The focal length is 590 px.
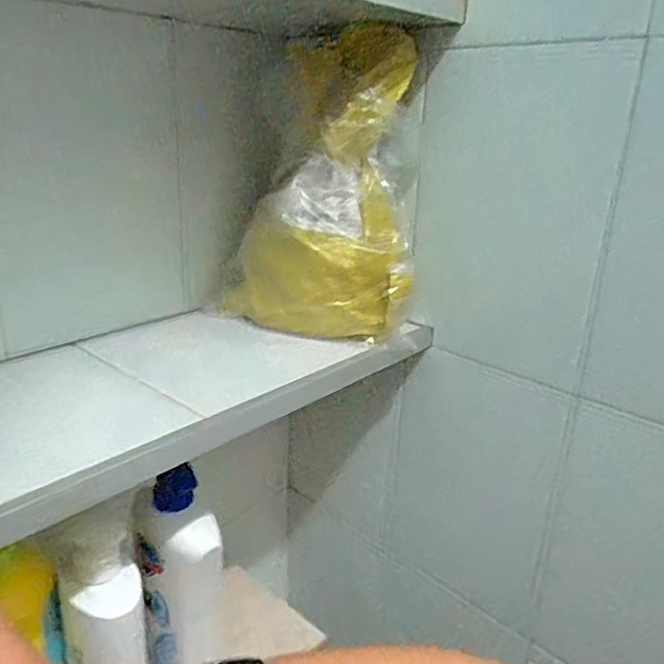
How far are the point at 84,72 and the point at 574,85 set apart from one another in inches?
18.87

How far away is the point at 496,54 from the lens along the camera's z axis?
0.629 meters

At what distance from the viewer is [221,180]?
0.652 m

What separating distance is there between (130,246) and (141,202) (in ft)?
0.163

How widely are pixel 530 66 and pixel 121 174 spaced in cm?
44.2

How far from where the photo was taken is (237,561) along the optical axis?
797 millimetres

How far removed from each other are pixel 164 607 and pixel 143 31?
22.24 inches

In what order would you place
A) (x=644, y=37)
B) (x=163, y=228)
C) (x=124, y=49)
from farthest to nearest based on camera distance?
(x=163, y=228)
(x=124, y=49)
(x=644, y=37)

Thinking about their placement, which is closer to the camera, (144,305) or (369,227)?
(369,227)

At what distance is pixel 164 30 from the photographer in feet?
1.940

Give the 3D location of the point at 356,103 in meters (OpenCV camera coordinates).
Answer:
(0.023, -0.210, 0.540)

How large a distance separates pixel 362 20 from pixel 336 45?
34mm

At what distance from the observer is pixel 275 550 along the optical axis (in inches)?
32.21

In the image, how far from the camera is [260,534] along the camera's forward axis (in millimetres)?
815

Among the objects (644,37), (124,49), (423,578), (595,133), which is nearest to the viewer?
(644,37)

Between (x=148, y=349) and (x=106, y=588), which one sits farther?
(x=148, y=349)

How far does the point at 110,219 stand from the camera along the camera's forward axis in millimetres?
653

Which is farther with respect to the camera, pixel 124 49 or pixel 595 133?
pixel 124 49

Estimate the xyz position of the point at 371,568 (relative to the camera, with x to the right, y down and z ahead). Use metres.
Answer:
(0.052, 0.314, 0.785)

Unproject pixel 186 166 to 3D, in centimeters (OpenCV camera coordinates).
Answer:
(-16.0, -18.1, 64.8)

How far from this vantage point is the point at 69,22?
578 millimetres

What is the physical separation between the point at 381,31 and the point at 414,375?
1.222 feet

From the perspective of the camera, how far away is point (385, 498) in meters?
0.772
